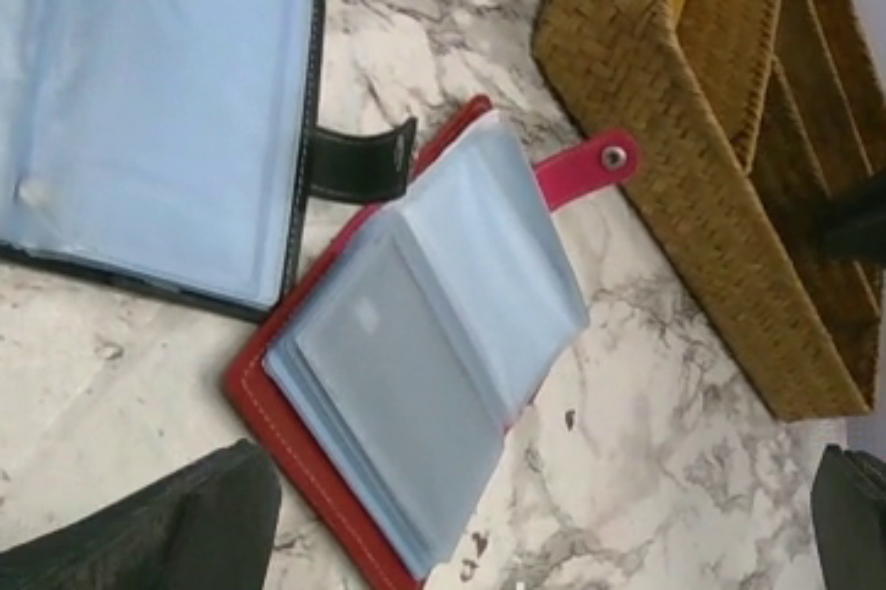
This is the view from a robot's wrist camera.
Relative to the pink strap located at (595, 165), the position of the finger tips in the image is lower.
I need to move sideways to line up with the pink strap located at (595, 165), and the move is 1.1 centimeters to the right.
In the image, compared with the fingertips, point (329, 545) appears lower.
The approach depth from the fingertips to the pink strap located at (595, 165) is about 22.6 centimeters.
